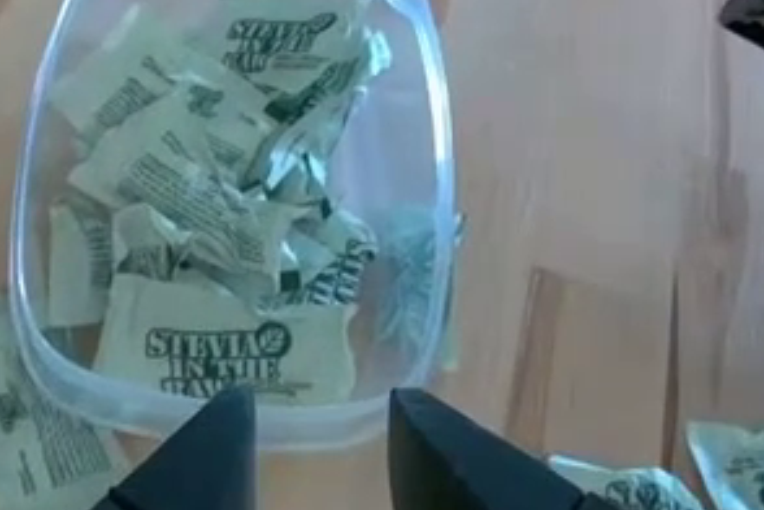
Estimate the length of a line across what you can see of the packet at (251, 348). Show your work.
True size ≈ 5.7 cm
Edge pixels: (105, 324), (354, 365)
Size in the image = √((354 - 105)² + (365 - 324)²) = 252 px
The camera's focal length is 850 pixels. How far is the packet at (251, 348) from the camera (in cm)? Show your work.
Distance = focal length × true size / size in the image = 850 × 5.7 / 252 = 19.2 cm
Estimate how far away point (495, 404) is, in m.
0.225
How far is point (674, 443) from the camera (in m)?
0.228
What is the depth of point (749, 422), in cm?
23.4
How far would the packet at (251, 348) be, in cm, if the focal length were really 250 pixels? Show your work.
Distance = focal length × true size / size in the image = 250 × 5.7 / 252 = 5.7 cm
